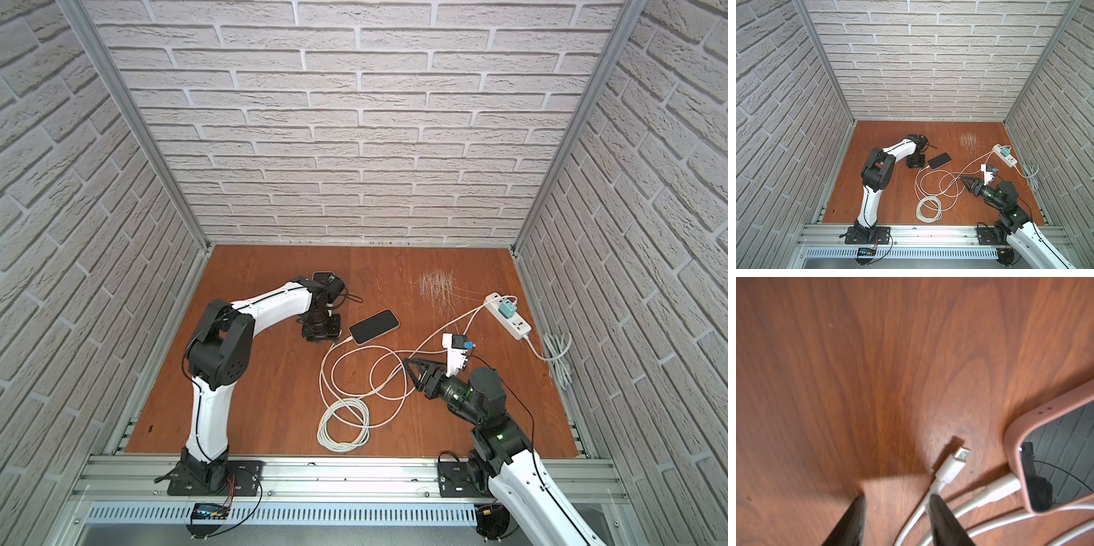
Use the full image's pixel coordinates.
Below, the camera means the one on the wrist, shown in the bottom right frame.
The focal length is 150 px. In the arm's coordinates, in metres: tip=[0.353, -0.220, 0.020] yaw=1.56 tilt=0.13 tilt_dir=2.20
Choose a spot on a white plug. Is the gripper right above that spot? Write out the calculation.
White plug: at (1002, 486)
Going straight down, the gripper lands at: (899, 494)
Error right in the picture: about 0.065 m
Error up in the picture: about 0.007 m
Picture right, in the arm's axes = (cos(yaw), sin(yaw)) = (cos(1.56), sin(1.56)) = (0.011, 1.000)
Picture up, in the arm's axes = (-sin(yaw), cos(yaw)) = (-1.000, 0.011)
Move = error right * picture right + error up * picture up = 0.065 * (0.011, 1.000) + 0.007 * (-1.000, 0.011) = (-0.006, 0.065) m
Target = tip + move = (0.353, -0.220) + (-0.006, 0.065) = (0.347, -0.155) m
Length of the move = sqrt((-0.006)^2 + 0.065^2) = 0.065 m
Lined up (within 0.02 m)? 0.065 >= 0.02, so no
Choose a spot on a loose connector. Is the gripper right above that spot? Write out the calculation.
Loose connector: at (954, 463)
Going straight down, the gripper lands at: (899, 494)
Error right in the picture: about 0.032 m
Error up in the picture: about 0.024 m
Picture right, in the arm's axes = (cos(yaw), sin(yaw)) = (cos(1.56), sin(1.56)) = (0.011, 1.000)
Picture up, in the arm's axes = (-sin(yaw), cos(yaw)) = (-1.000, 0.011)
Move = error right * picture right + error up * picture up = 0.032 * (0.011, 1.000) + 0.024 * (-1.000, 0.011) = (-0.024, 0.032) m
Target = tip + move = (0.353, -0.220) + (-0.024, 0.032) = (0.329, -0.188) m
Length of the move = sqrt((-0.024)^2 + 0.032^2) = 0.040 m
Lined up (within 0.02 m)? 0.040 >= 0.02, so no
